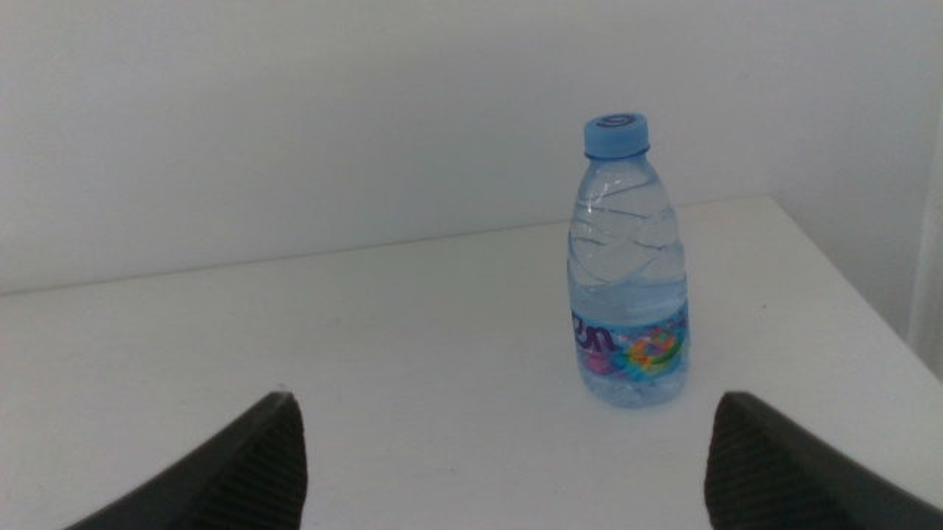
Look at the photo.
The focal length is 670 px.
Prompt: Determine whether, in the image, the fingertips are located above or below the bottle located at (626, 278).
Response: Below.

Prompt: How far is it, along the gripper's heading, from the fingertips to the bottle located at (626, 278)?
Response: About 8.3 in.

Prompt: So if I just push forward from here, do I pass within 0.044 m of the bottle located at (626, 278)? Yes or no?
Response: no

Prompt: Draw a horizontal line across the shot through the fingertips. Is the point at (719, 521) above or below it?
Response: Below.

